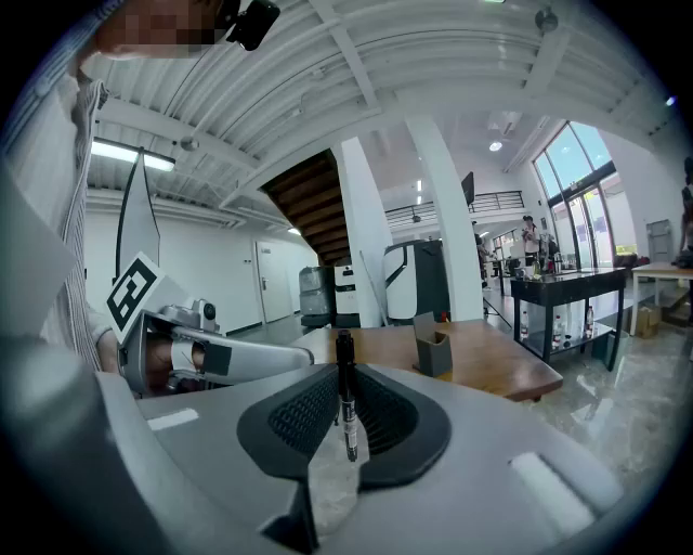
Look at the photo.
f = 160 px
The pen holder at pixel (433, 352) is how far from the camera? Report lengths in centimeters. Round it. Leave out the unit.
37
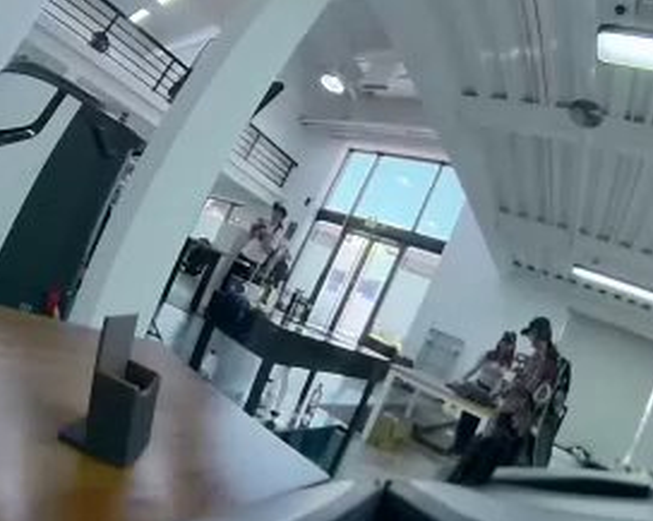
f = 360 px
The pen holder at pixel (116, 397) is how far from the camera? Report lengths in centimeters. Round it. Leave out the unit.
36
